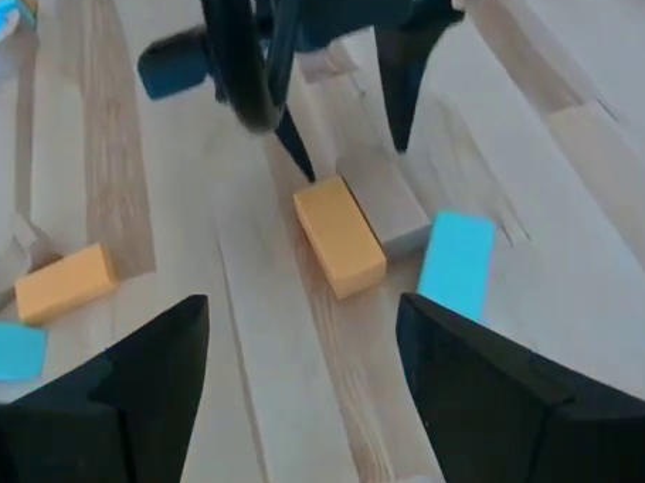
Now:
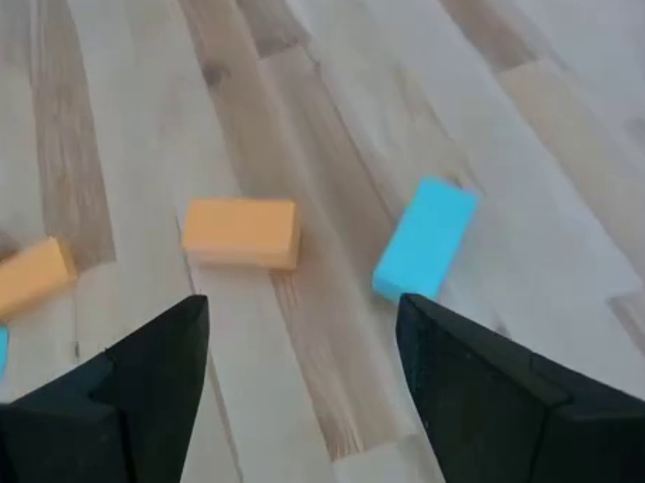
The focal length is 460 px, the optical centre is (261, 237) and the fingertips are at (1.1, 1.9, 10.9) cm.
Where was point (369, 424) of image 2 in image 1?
[401, 454]
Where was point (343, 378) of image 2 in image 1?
[378, 407]
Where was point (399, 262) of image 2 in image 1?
[432, 291]
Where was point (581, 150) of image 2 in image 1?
[627, 196]
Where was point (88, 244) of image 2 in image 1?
[130, 254]
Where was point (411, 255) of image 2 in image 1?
[444, 285]
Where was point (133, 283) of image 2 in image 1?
[172, 295]
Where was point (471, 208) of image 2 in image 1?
[493, 240]
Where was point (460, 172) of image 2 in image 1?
[504, 211]
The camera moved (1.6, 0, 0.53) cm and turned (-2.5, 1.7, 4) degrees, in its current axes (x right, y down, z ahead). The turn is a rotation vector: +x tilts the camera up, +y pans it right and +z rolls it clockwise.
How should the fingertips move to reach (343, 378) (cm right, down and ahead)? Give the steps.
Match in image 1: (378, 407)
Lens distortion: small
Without the rotation = (378, 407) rotated by (2.5, -1.7, -4) degrees = (373, 376)
Disparity in x = 373 - 343 = 30 px
Pixels from centre = 373 - 261 = 112 px
Depth = (focal length * move right - pixels from centre * move ahead) / disparity = (460 * 1.6 - 112 * 0.53) / 30 = (736 - 59.36) / 30 = 676.64 / 30 = 22.6 cm
Right of the camera = (x - centre x) * depth / focal length = (343 - 261) * 22.6 / 460 = 4.0 cm
Down from the camera = (y - centre y) * depth / focal length = (378 - 237) * 22.6 / 460 = 6.9 cm
Offset = (right, down, depth) - fingertips = (4.0, 6.9, 22.6) - (1.1, 1.9, 10.9) = (2.9, 5.0, 11.7) cm
Would closing now pinch that exact spot? no
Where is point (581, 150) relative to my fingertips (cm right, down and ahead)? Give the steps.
Match in image 1: (627, 196)
Lens distortion: small
Without the rotation = (627, 196) rotated by (2.5, -1.7, -4) degrees = (603, 152)
Disparity in x = 603 - 581 = 22 px
Pixels from centre = 603 - 261 = 342 px
Depth = (focal length * move right - pixels from centre * move ahead) / disparity = (460 * 1.6 - 342 * 0.53) / 22 = (736 - 181.26) / 22 = 554.74 / 22 = 25.2 cm
Right of the camera ≈ 17.8 cm
Down from the camera ≈ -4.8 cm
Offset = (right, down, depth) - fingertips = (17.8, -4.8, 25.2) - (1.1, 1.9, 10.9) = (16.7, -6.7, 14.3) cm
Would closing now pinch that exact spot? no
